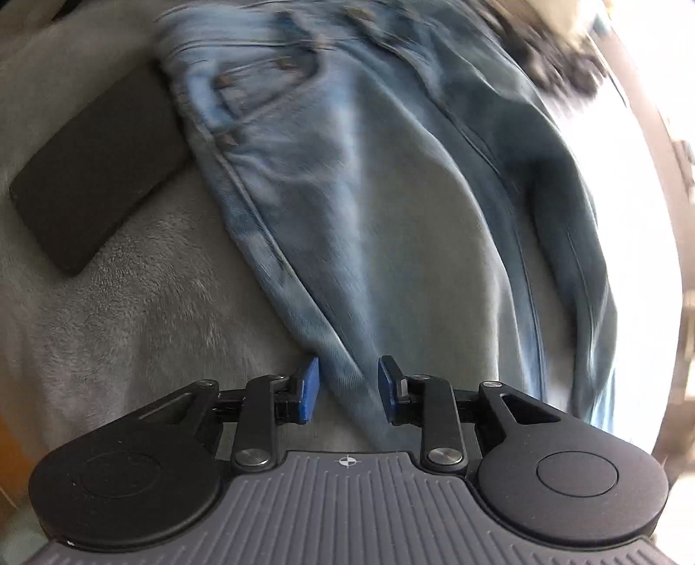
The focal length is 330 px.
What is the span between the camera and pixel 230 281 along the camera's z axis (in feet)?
0.46

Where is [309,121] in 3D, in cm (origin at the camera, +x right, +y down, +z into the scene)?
(-2.0, -8.7, 15.1)

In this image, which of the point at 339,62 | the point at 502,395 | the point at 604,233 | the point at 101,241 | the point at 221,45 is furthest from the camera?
the point at 604,233

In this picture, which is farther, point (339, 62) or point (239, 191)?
point (339, 62)

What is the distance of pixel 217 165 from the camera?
13.6cm

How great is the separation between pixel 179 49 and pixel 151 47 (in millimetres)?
21

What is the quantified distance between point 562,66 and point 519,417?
20.18 inches

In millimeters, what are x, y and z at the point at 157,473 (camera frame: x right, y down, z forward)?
(-39, 37, 50)

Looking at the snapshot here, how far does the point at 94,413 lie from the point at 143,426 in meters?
0.08

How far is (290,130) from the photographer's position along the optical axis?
5.83 inches

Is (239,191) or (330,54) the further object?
(330,54)

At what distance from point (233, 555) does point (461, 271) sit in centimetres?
14.9

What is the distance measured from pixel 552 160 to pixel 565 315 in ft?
0.48

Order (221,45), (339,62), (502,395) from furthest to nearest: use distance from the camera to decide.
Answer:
(339,62), (221,45), (502,395)

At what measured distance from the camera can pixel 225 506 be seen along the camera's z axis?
0.05 m

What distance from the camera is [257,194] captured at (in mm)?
142

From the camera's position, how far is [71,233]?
105 mm

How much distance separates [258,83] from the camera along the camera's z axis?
0.15 metres

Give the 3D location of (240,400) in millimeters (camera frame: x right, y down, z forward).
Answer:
(-32, 32, 88)

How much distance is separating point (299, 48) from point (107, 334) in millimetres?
193

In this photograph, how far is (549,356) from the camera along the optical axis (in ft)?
0.80

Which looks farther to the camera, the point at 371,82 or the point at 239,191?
the point at 371,82

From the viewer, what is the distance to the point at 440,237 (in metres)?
0.16
